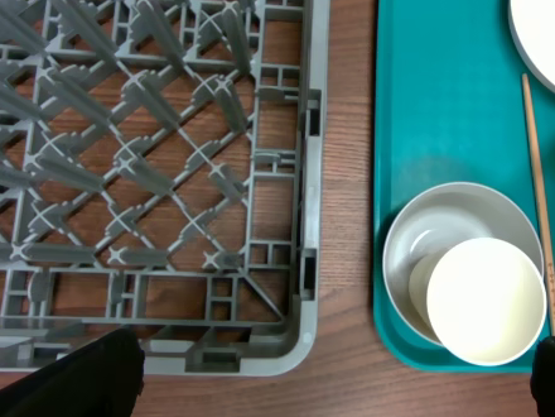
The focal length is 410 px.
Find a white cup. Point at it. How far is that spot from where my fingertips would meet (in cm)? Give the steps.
Where the fingertips would meet: pixel (335, 352), depth ≈ 9.5 cm
White cup: pixel (477, 288), depth ≈ 25.0 cm
Forward = object depth - fingertip depth = 25.0 - 9.5 = 15.5 cm
Right of the fingertips ≈ 8.5 cm
Down from the fingertips ≈ 1.6 cm
Distance = sqrt(forward^2 + right^2 + down^2) = sqrt(15.5^2 + 8.5^2 + 1.6^2) = 17.7 cm
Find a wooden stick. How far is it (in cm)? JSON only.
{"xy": [527, 87], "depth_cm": 36.4}
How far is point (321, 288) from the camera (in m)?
0.33
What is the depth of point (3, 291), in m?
0.30
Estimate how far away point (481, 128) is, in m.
0.36
